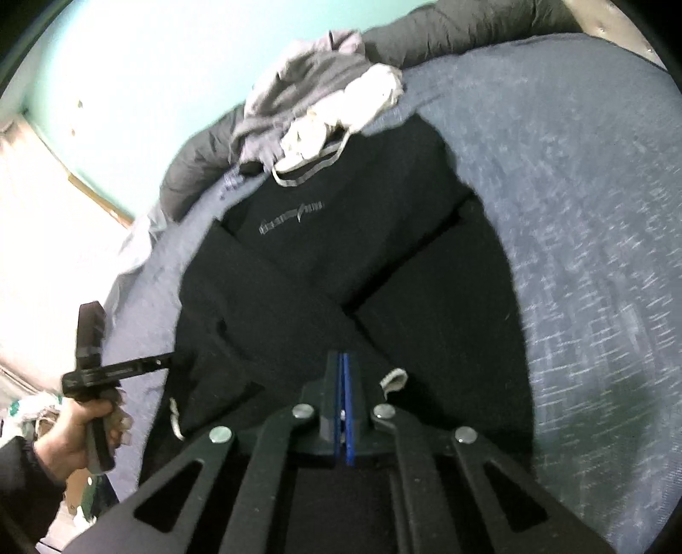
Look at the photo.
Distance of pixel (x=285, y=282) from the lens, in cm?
About 24.4 cm
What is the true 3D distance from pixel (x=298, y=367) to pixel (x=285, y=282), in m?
About 0.088 m
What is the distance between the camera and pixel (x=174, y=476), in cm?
About 4.6 cm
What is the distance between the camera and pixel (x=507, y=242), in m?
About 0.155 m
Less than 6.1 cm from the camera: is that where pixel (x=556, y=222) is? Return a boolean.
False
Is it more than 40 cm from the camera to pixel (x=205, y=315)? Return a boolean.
False
